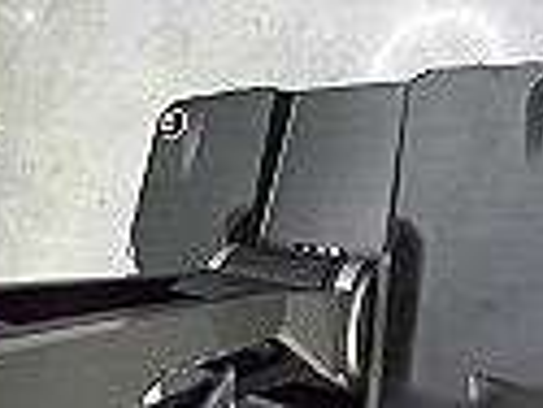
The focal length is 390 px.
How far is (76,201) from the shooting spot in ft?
3.912

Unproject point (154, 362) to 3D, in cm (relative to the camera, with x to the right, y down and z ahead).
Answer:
(-5.6, 7.7, 19.5)

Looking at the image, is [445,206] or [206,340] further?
[445,206]

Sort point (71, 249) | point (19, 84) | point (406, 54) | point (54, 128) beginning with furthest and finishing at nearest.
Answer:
point (19, 84), point (54, 128), point (71, 249), point (406, 54)

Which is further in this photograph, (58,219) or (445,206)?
(58,219)

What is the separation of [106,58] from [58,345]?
47.65 inches

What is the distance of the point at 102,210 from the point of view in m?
1.133

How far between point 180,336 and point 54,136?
4.190ft

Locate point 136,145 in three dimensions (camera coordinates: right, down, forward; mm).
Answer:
(-362, -159, 1092)

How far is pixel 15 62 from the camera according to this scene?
4.756ft

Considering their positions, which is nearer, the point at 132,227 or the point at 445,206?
the point at 445,206

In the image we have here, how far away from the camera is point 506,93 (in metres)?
0.403

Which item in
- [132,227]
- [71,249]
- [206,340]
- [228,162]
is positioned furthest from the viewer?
[71,249]

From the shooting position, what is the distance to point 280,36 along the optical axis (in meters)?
0.899

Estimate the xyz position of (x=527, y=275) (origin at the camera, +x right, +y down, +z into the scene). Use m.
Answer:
(0.246, 0.069, 0.358)

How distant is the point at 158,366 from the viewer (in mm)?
197

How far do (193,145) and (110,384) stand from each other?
474 millimetres

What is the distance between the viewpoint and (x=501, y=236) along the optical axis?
0.375m

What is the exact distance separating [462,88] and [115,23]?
3.617 feet

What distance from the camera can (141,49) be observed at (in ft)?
3.702

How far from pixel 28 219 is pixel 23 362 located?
4.343ft

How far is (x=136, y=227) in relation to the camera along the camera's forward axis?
2.097ft

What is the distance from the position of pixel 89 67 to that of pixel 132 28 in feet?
0.639
